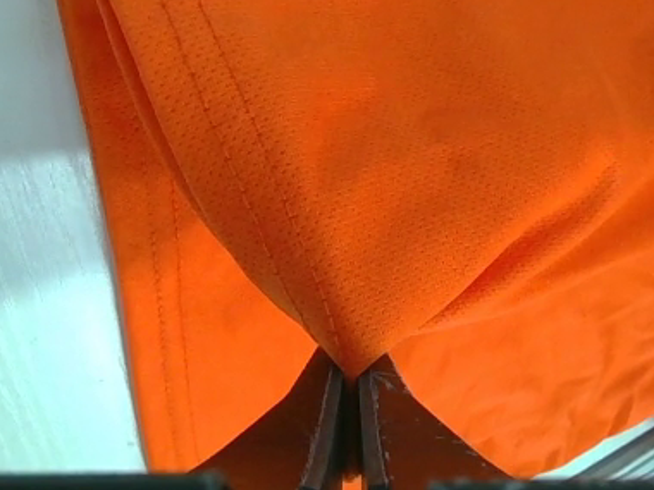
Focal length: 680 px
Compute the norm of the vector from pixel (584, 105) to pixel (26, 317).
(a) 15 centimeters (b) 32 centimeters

a

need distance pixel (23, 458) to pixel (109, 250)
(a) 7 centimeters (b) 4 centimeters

a

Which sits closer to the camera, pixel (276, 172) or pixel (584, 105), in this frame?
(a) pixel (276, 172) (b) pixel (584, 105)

a

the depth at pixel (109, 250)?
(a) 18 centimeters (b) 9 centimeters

a

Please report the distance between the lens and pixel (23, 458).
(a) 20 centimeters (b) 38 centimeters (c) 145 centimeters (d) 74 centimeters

a

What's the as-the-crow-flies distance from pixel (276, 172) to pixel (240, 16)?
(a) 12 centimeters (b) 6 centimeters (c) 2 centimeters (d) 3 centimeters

d

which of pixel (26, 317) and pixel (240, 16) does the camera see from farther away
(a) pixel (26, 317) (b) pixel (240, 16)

a

